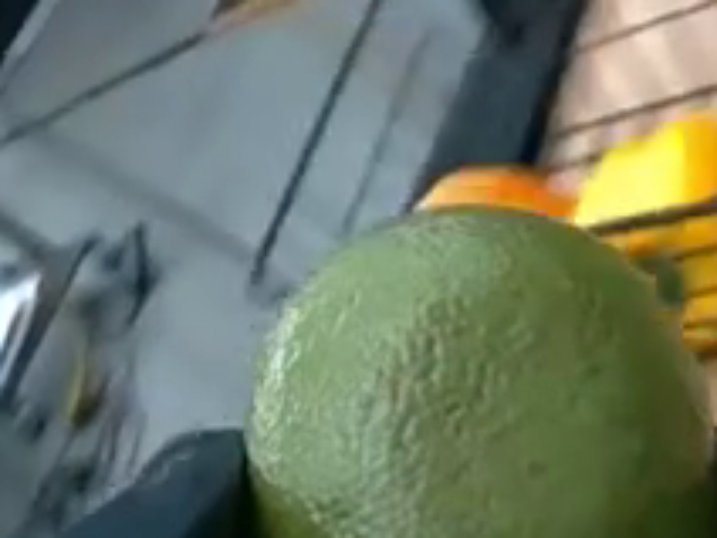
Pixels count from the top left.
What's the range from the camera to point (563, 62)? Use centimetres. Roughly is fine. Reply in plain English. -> Relative to the camera, point (563, 62) sits at a depth of 61 centimetres.
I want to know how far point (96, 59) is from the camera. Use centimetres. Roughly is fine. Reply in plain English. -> Point (96, 59) sits 489 centimetres from the camera.
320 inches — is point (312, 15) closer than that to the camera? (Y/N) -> Y
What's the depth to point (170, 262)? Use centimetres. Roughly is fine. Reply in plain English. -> Point (170, 262) appears at a camera distance of 311 centimetres.
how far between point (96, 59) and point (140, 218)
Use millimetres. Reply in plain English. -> As the crow flies, point (96, 59) to point (140, 218) is 1730 millimetres.
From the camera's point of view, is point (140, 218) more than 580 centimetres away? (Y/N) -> N
